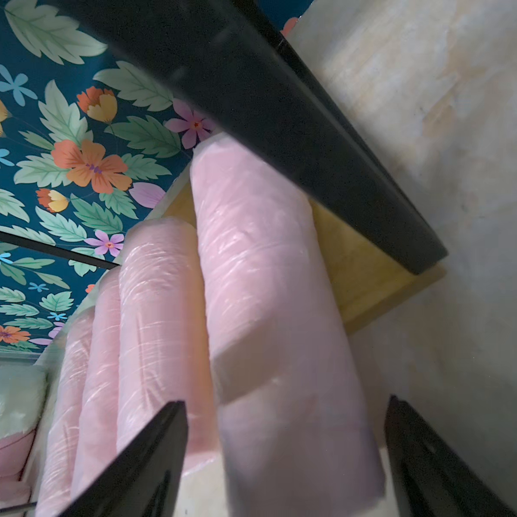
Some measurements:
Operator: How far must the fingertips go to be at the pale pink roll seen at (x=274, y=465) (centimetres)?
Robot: 1.5
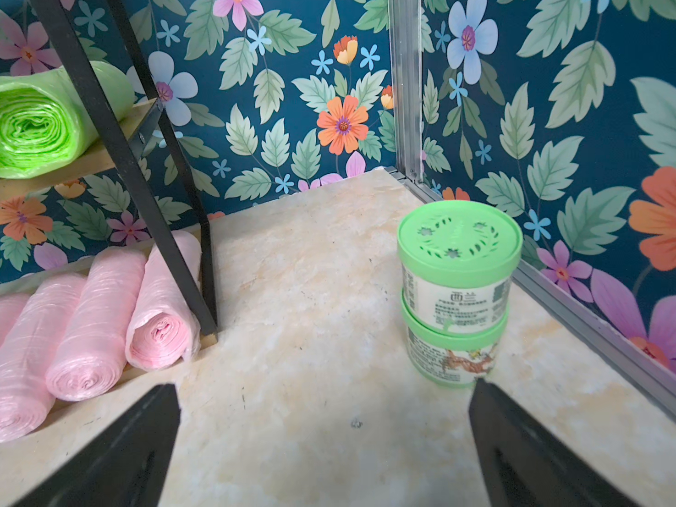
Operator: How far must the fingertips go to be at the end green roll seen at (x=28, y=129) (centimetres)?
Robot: 20.6
